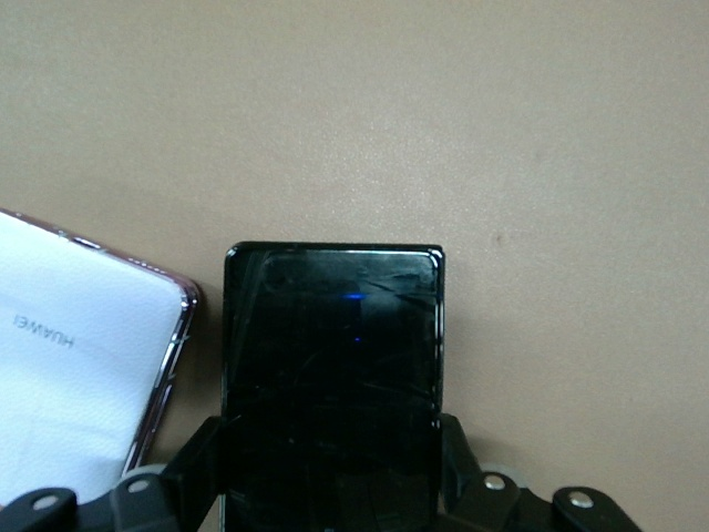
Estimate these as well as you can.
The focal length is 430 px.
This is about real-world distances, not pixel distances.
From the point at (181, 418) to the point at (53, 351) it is 45 mm.
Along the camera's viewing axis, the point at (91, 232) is 146 mm out.
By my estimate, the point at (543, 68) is 144 mm from the camera.
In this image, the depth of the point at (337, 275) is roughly 130 mm.
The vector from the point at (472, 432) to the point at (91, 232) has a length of 148 mm.
